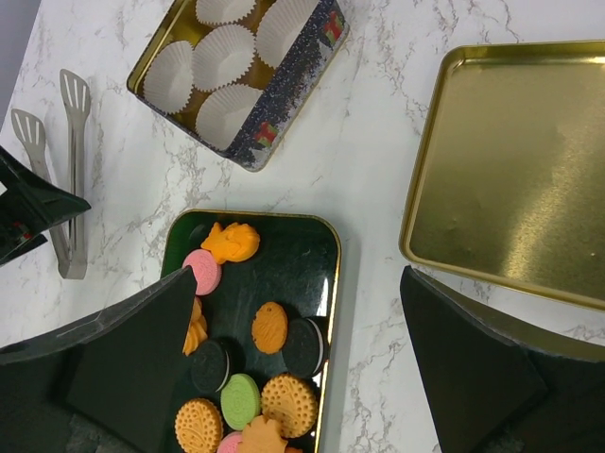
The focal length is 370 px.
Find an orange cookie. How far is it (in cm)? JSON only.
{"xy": [269, 325], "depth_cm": 30.6}
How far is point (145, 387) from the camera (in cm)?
10.3
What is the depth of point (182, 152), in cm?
40.9
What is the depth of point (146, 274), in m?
0.401
